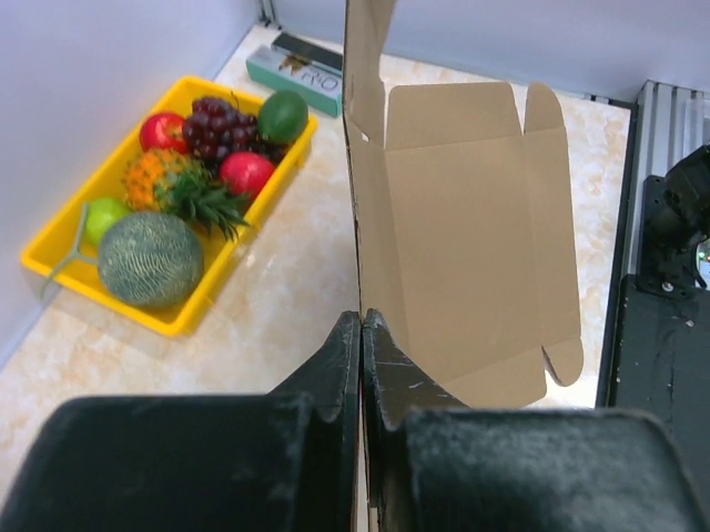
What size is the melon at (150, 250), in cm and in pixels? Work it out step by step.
Actual size: about 11.0 cm
Edge pixels: (150, 212), (150, 306)
Size in pixels = 306 - 212 = 94 px
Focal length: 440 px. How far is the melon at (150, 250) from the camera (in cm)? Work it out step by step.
Distance = focal length * actual size / size in pixels = 440 * 11.0 / 94 = 51.5 cm
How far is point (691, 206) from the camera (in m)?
0.50
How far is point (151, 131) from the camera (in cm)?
60.7
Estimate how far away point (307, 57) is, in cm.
72.9
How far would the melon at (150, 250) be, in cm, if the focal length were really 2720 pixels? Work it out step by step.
Distance = focal length * actual size / size in pixels = 2720 * 11.0 / 94 = 318.3 cm
